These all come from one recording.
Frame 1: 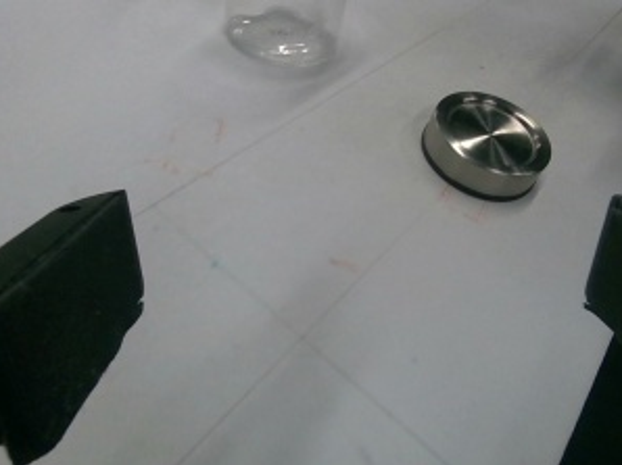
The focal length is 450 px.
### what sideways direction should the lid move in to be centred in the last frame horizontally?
Left

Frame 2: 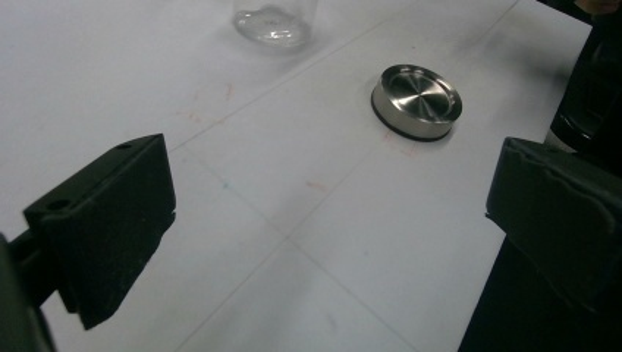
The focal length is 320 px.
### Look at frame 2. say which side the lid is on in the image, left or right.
Right

